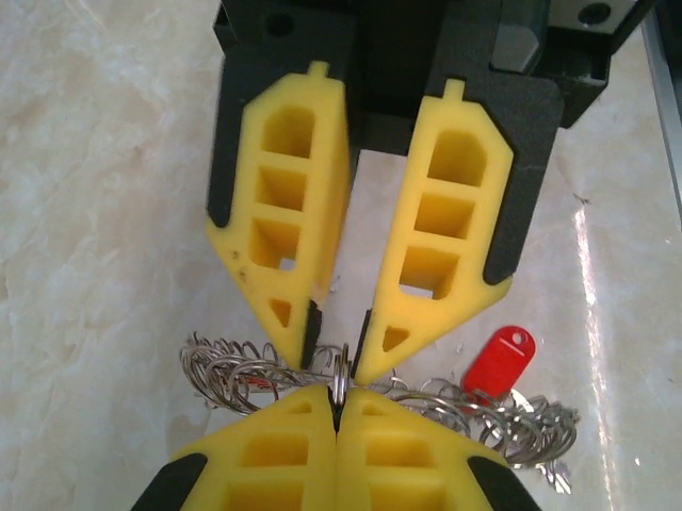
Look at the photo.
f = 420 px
Straight-line range from the fingertips to the red key at (498, 366): 156 millimetres.
